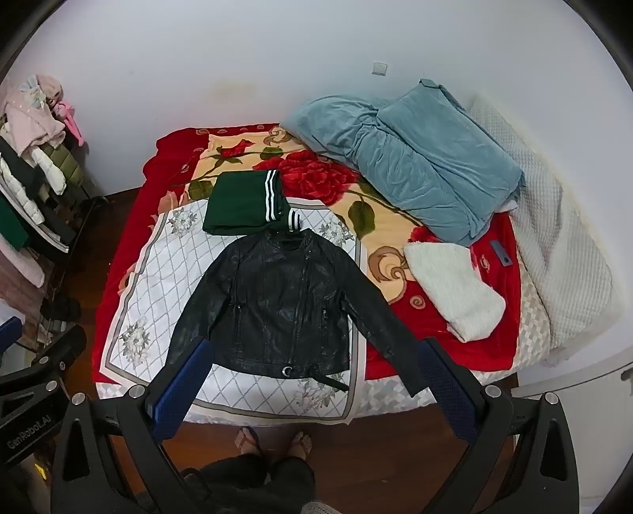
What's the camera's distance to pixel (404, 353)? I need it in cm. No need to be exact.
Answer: 61 centimetres
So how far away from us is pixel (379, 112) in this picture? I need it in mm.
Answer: 897 millimetres
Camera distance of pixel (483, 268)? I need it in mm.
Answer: 805 millimetres
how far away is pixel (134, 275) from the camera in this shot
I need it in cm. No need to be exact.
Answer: 67 centimetres
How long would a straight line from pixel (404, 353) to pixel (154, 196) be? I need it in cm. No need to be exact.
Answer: 114 centimetres
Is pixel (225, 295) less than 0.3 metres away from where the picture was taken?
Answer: no
